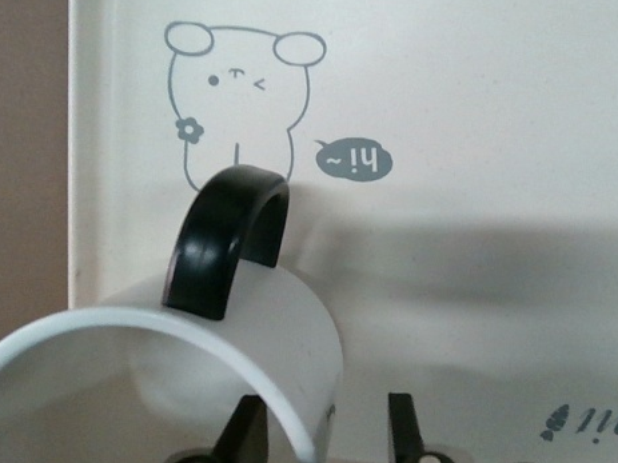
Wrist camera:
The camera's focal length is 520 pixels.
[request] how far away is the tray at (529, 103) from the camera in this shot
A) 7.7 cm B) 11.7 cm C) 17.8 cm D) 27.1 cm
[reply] C)
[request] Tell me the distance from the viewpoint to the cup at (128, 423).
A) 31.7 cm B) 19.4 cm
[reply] B)
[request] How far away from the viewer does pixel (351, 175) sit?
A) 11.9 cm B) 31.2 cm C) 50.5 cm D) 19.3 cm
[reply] D)
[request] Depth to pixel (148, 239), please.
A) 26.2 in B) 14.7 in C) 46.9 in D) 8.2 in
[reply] D)
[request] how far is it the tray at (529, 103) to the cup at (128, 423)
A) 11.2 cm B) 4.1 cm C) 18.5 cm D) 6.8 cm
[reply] C)
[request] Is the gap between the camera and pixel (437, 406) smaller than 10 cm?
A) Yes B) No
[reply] B)
